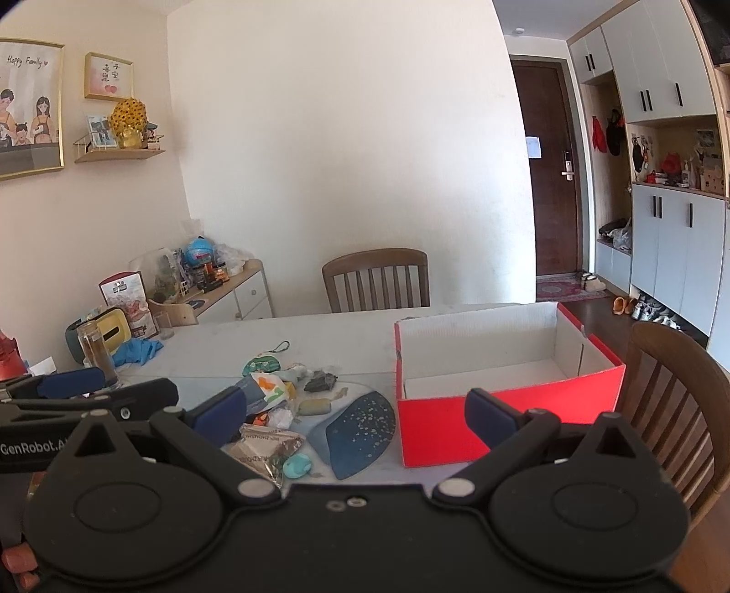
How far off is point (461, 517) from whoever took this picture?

That's 0.047 m.

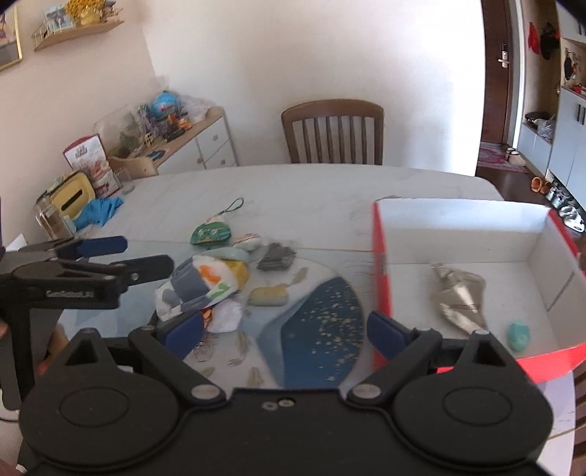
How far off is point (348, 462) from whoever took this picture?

That's 0.036 m.

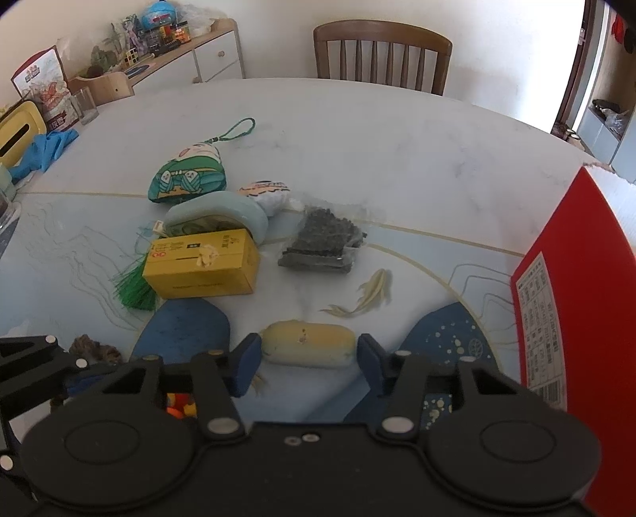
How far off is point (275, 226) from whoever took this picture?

That's 0.225 m.

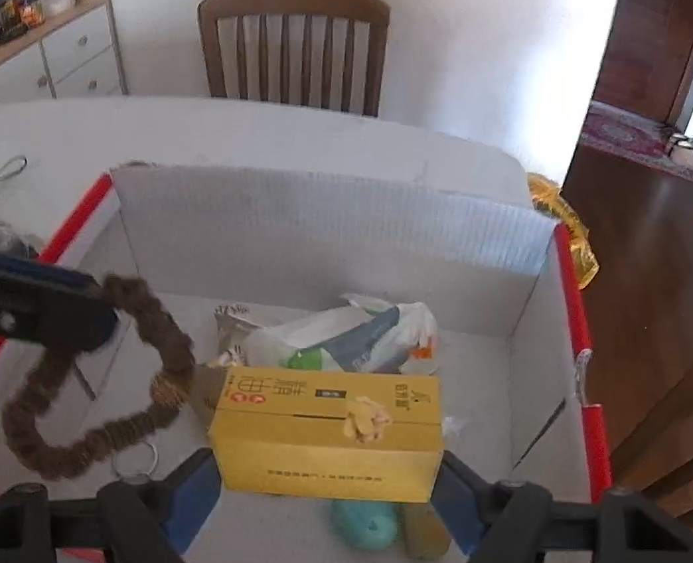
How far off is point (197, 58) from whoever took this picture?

That's 1.236 m.

